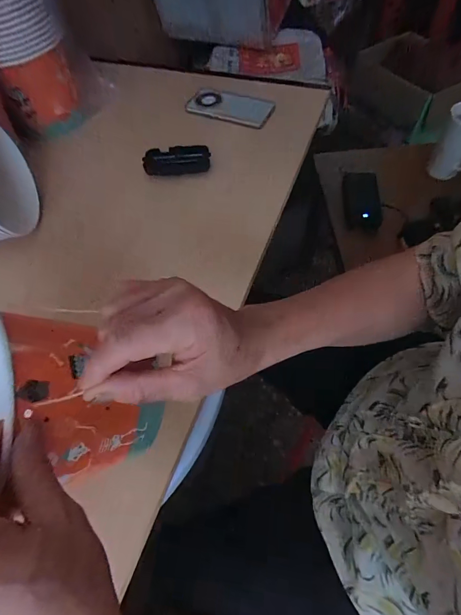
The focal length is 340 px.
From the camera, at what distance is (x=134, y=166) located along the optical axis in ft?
2.69

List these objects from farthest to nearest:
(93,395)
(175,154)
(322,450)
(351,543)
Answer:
(175,154) → (322,450) → (351,543) → (93,395)

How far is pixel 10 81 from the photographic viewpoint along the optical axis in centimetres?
57.7

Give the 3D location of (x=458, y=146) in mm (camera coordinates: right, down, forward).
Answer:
(565, -400, 855)

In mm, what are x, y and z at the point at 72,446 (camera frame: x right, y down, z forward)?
(-114, 100, 249)

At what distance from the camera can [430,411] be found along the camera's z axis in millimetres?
269

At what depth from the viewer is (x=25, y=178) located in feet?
1.72

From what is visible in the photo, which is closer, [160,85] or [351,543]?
[351,543]

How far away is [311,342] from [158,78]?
0.79 m

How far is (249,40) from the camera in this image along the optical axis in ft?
3.66

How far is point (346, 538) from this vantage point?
0.38 metres

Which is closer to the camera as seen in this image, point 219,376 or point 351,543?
point 219,376

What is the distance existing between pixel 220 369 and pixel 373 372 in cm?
31.7

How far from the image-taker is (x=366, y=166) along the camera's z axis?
0.87 meters

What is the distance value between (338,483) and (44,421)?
329 mm

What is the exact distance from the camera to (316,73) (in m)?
1.12

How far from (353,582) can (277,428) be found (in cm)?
22.9

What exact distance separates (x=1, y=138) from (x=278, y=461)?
62.7 cm

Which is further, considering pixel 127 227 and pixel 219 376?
pixel 127 227

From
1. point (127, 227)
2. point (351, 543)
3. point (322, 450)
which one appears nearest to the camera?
point (351, 543)

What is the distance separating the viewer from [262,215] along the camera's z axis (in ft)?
3.49

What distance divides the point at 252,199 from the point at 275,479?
75.3 centimetres

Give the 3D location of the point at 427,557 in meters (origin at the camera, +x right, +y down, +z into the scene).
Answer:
(0.155, 0.197, 0.271)
